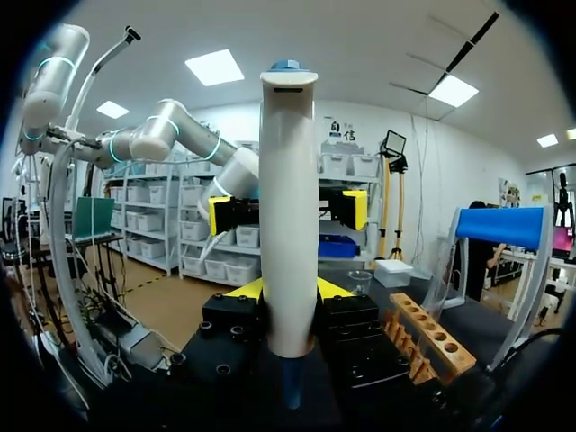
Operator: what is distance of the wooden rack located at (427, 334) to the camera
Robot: 6.5 inches
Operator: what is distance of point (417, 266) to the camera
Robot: 25.5 inches
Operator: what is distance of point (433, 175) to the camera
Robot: 88.9 inches
